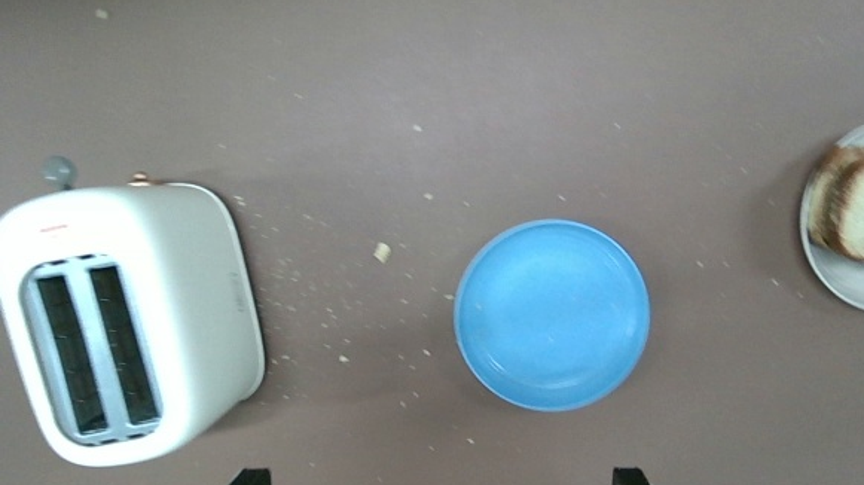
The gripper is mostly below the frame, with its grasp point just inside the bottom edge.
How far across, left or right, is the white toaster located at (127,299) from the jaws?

left: 274 mm

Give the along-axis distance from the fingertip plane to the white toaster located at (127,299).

297 mm

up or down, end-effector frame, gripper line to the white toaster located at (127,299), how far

up: 6 mm

